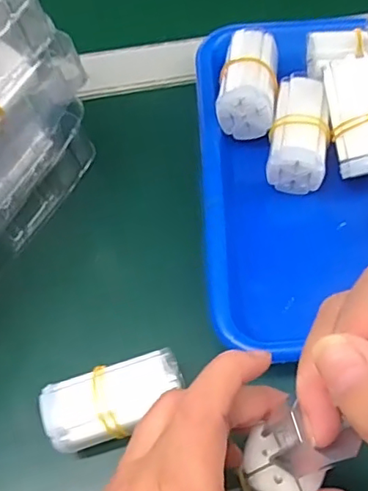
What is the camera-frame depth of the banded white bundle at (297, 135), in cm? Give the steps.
Opposite edges: (306, 77), (291, 194)
Physical span across the line of sight ≈ 7.6 cm
Apparent span = √((306 − 291)² + (194 − 77)²) = 118 px
Focal length ≈ 560 px
Distance from the camera = focal length × physical span / apparent span = 560 × 7.6 / 118 = 36.1 cm
